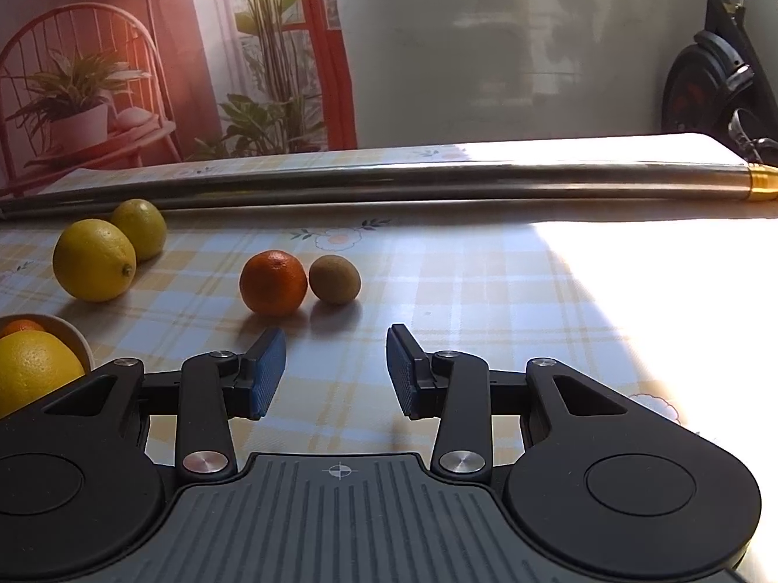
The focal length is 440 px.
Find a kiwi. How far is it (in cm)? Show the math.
Pixel: (335, 280)
Endpoints: (308, 280), (360, 280)
Size in pixels = 360 - 308 = 52 px
True size ≈ 2.7 cm
Distance = focal length * true size / size in pixels = 440 * 2.7 / 52 = 22.8 cm
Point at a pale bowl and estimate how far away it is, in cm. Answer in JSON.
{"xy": [68, 332], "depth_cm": 19.8}
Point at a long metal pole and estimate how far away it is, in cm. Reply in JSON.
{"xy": [413, 177], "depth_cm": 31.0}
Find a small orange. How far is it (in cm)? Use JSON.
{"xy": [273, 283], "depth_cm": 21.8}
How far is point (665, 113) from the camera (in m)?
0.997
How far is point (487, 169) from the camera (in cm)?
29.5
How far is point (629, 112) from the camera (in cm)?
114.7
